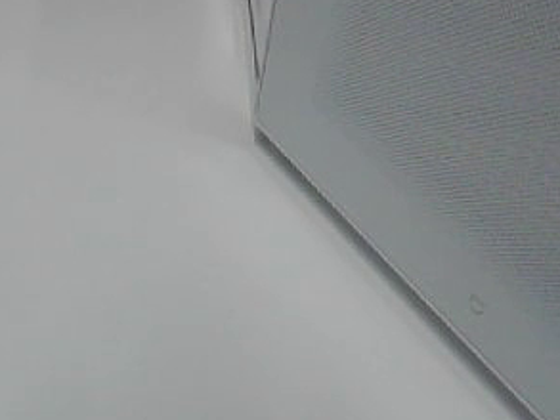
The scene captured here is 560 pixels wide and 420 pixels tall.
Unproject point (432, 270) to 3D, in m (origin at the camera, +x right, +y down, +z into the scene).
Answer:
(0.065, 0.026, 0.415)

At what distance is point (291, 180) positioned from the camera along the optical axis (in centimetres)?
47.8

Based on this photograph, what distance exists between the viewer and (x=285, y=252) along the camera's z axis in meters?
0.441

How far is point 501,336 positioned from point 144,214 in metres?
0.170

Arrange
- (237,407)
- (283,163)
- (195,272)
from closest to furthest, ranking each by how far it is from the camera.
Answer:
1. (237,407)
2. (195,272)
3. (283,163)

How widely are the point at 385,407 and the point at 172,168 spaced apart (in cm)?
16.3

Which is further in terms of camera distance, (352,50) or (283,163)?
(283,163)

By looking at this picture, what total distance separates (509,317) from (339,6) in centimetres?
14.9

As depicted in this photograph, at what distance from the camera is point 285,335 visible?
406 millimetres

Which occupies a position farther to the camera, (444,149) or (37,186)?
(37,186)

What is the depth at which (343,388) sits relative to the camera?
15.37 inches

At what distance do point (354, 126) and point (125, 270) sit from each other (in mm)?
121

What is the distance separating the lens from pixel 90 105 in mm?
499

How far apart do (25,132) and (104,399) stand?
170 mm

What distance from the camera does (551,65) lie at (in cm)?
33.1

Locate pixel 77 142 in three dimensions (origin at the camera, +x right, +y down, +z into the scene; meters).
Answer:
(-0.104, -0.035, 0.478)

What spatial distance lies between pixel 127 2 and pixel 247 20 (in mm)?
74

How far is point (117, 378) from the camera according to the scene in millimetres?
378

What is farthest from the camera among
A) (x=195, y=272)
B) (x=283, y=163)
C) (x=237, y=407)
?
(x=283, y=163)

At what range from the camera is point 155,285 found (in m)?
0.416

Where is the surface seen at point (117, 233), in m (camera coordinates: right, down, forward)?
(-0.076, 0.011, 0.435)

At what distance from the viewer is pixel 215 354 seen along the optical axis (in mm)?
394
